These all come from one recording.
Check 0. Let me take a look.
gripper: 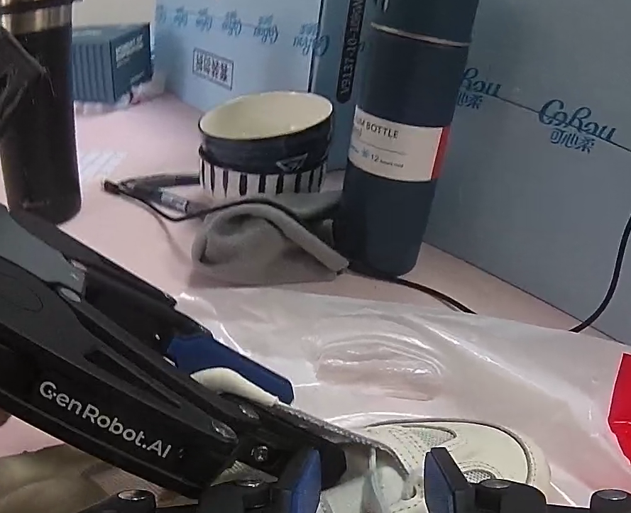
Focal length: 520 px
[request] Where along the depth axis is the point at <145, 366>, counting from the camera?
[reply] 13.2 centimetres
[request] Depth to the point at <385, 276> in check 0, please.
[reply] 38.7 centimetres
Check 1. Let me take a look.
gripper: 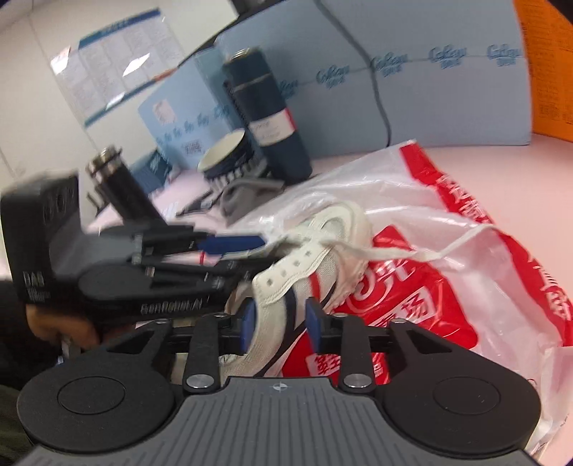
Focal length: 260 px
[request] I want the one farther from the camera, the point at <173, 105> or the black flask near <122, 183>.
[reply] The point at <173, 105>
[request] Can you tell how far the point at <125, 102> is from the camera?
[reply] 179.3 centimetres
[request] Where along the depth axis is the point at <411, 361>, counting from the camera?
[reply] 6.0 centimetres
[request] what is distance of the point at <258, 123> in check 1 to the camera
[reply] 36.9 centimetres
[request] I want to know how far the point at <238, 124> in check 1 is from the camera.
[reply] 53.1 centimetres
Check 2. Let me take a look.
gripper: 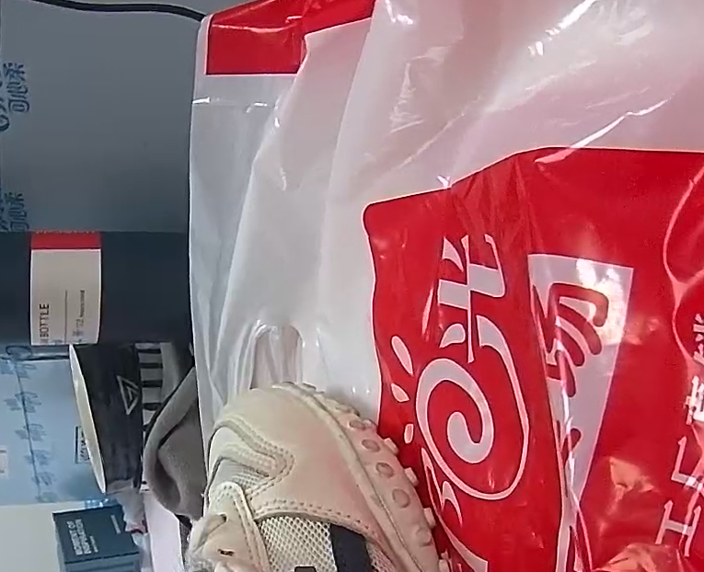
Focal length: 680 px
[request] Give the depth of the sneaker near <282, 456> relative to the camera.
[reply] 18.3 centimetres
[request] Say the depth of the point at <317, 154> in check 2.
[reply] 24.3 centimetres
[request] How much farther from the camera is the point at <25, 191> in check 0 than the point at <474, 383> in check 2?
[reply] 21.7 centimetres
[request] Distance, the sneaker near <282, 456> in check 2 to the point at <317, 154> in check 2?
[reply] 11.2 centimetres
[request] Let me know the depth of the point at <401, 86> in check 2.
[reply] 18.5 centimetres
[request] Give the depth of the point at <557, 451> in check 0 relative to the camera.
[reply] 23.5 centimetres
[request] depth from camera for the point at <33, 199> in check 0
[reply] 39.9 centimetres
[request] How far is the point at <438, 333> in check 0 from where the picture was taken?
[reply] 28.0 centimetres
